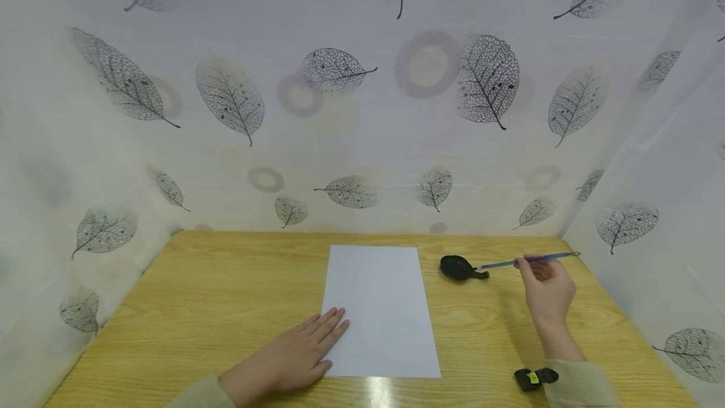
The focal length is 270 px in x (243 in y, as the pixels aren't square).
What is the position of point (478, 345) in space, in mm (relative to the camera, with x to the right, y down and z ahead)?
(207, 281, 480)

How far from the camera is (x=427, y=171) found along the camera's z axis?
0.55 m

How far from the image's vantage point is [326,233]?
663 millimetres

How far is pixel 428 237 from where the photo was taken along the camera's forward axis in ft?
2.23

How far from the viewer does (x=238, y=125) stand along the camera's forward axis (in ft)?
1.56

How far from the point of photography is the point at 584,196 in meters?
0.65

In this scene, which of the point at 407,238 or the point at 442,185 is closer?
the point at 442,185

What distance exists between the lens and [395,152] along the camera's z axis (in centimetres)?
52.1

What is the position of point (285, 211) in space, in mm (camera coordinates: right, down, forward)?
(-183, 21, 630)

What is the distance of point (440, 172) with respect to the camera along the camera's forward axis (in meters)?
0.56

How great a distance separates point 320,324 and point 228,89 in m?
0.47

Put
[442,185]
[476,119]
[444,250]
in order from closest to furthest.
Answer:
[476,119] → [442,185] → [444,250]

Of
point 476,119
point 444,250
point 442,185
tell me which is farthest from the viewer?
point 444,250

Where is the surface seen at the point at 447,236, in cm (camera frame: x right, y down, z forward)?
(21.5, 9.3, 68.3)

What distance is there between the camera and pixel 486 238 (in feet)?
2.25

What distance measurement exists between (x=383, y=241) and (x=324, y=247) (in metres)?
0.15

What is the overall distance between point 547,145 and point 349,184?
39.6 cm

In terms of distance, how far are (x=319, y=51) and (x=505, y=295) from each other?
61.1cm

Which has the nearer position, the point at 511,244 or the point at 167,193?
the point at 167,193

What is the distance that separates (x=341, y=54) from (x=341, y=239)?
436mm

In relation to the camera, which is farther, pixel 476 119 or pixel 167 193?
pixel 167 193

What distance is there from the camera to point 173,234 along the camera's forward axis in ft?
2.15

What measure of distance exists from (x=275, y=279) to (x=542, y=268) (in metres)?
0.52
